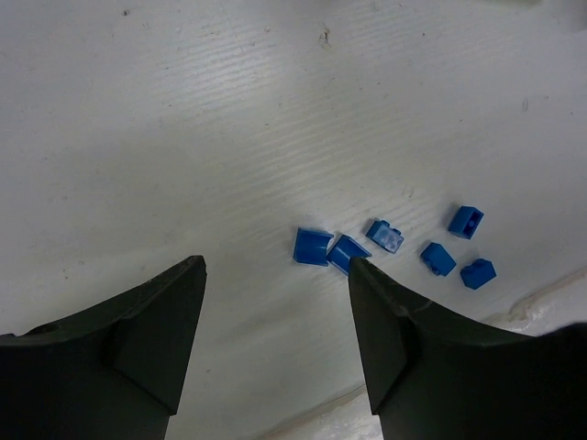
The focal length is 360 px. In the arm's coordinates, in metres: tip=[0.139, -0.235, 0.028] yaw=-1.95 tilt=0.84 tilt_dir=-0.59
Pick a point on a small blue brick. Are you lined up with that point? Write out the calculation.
Small blue brick: pixel (435, 256)
Going straight down, the gripper lands at: (271, 254)
Gap right in the image ≈ 0.086 m
Gap up in the image ≈ -0.003 m
Image right, in the arm's axes = (cos(yaw), sin(yaw)) = (cos(-1.95), sin(-1.95)) = (-0.370, -0.929)
Image up, in the arm's axes = (-sin(yaw), cos(yaw)) = (0.929, -0.370)
Move = gap right × image right + gap up × image up = 0.086 × (-0.370, -0.929) + (-0.003) × (0.929, -0.370) = (-0.035, -0.079) m
Target = tip + move = (0.139, -0.235) + (-0.035, -0.079) = (0.104, -0.314) m
Length of the move = √((-0.035)² + (-0.079)²) = 0.086 m
Lined up (within 0.02 m)? 0.086 ≥ 0.02, so no
